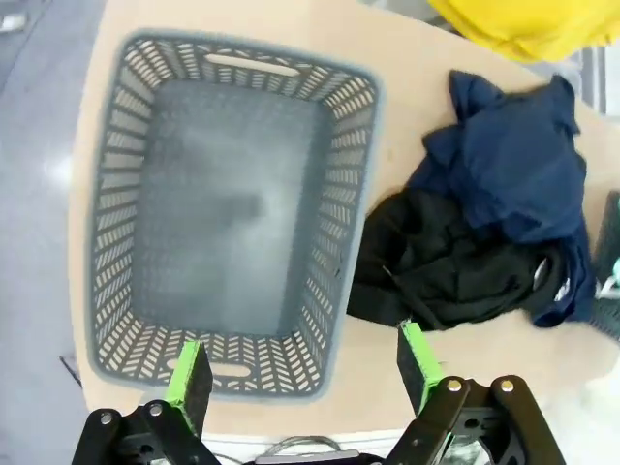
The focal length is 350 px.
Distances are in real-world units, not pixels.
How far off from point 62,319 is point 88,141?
124.7 centimetres

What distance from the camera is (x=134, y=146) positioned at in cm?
31.3

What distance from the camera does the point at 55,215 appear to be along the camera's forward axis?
111.5 cm

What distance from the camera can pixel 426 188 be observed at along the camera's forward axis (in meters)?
0.412

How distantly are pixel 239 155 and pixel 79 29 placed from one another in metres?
1.253

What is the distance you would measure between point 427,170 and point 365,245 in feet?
0.409

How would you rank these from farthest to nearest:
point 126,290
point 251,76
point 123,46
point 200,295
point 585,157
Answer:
point 585,157, point 200,295, point 126,290, point 251,76, point 123,46

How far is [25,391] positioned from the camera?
119.1 centimetres

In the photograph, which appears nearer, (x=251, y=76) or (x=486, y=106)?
(x=251, y=76)

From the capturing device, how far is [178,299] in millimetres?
386

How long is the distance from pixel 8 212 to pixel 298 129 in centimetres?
141.7

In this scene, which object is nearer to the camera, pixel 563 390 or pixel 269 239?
pixel 269 239

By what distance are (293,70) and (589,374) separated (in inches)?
35.60

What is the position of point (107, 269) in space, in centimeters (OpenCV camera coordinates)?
(-18.8, 3.2, 28.7)

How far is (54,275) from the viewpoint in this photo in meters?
1.153

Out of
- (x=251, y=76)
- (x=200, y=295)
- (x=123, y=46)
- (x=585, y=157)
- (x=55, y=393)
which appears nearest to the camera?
(x=123, y=46)

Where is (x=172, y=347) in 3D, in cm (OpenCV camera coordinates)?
(-14.8, 12.1, 34.6)

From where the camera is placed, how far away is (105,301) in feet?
0.937

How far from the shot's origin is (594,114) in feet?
1.541

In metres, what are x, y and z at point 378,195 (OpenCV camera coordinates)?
(0.083, -0.049, 0.413)

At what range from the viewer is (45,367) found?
119.8 centimetres

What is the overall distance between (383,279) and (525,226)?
7.30 inches

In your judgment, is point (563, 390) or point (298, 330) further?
point (563, 390)
